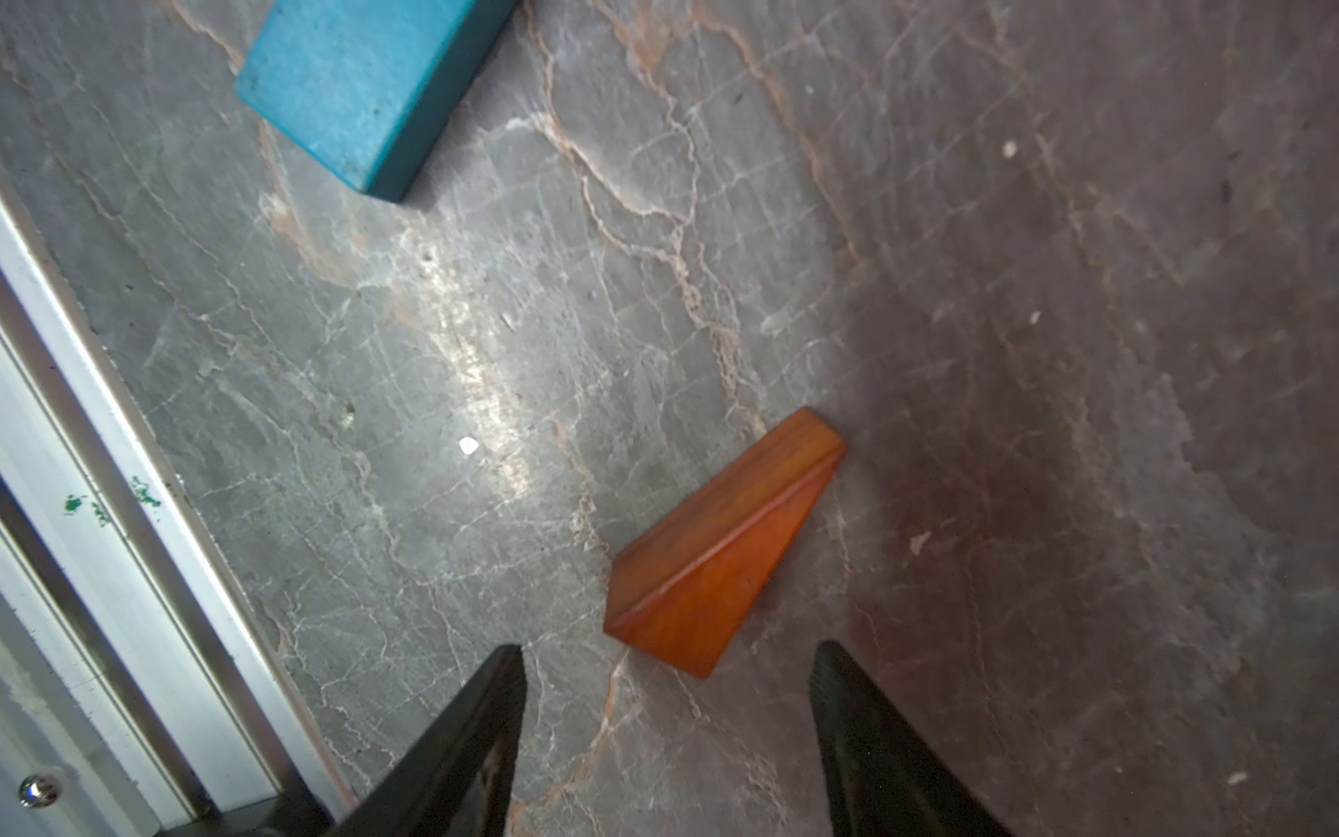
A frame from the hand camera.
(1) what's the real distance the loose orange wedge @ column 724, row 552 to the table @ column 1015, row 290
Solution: Roughly 0.095 metres.
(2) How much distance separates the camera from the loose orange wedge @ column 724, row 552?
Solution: Roughly 0.098 metres.
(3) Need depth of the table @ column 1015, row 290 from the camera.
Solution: Roughly 0.117 metres.
